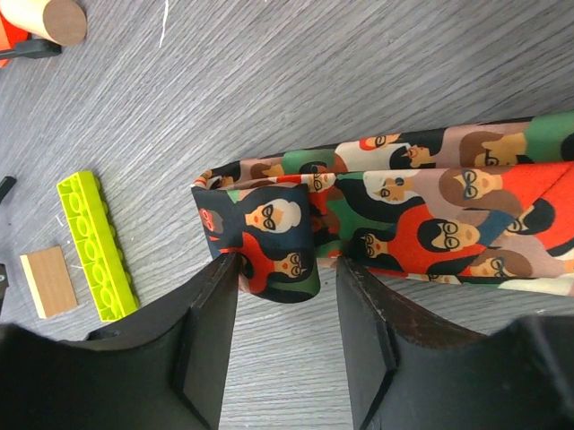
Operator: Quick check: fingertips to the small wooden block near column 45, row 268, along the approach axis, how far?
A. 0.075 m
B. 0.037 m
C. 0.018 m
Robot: A. 0.075 m
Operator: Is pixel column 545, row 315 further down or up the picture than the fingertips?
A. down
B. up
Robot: A. down
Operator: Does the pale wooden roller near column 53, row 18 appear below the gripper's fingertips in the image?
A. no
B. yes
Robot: A. no
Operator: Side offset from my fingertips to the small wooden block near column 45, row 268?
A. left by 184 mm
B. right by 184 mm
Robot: A. left by 184 mm
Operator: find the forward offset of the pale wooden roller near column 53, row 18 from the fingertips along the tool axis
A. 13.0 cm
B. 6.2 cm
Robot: A. 13.0 cm
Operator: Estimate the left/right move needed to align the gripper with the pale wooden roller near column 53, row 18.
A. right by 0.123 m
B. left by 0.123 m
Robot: B. left by 0.123 m
